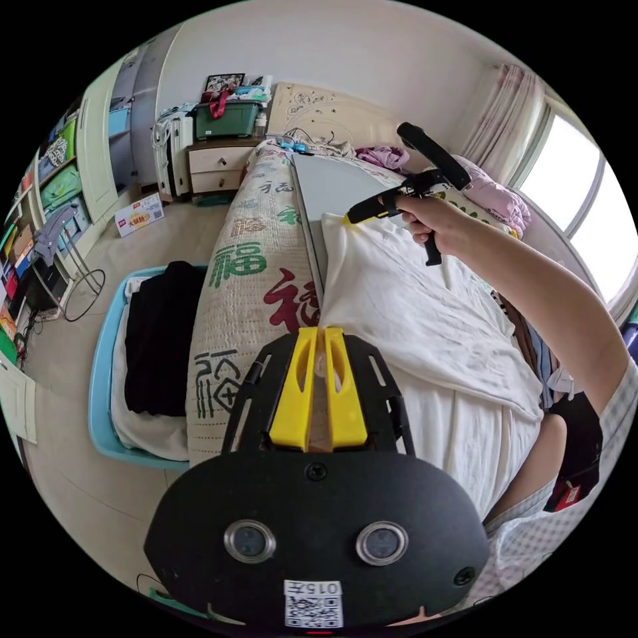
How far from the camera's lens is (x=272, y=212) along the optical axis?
37.1cm

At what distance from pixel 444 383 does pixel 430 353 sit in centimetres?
4.4

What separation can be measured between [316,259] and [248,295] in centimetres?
12.2

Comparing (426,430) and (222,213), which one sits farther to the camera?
(222,213)

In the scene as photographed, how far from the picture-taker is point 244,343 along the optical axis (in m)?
0.190

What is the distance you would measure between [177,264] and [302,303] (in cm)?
42.0

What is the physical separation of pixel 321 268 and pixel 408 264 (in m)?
0.177

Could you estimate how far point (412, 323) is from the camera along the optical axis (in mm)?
245

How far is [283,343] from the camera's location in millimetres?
105

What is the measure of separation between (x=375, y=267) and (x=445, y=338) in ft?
0.510

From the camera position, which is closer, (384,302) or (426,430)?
(426,430)

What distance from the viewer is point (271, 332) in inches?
8.06

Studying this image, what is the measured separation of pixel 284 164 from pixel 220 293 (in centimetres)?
81.0

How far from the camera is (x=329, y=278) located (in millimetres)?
242

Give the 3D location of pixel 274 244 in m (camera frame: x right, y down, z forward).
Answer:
(-0.082, -0.139, 0.300)

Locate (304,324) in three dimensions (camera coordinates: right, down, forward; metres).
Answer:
(-0.021, 0.000, 0.223)

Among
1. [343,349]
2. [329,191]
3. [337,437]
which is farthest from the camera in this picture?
[329,191]

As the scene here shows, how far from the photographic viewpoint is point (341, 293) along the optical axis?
0.234 meters

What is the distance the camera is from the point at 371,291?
25.3 centimetres

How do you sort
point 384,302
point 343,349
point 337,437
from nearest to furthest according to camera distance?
1. point 337,437
2. point 343,349
3. point 384,302

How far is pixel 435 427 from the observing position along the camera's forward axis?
0.560 ft

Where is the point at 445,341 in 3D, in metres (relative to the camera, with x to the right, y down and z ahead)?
(0.183, 0.025, 0.241)
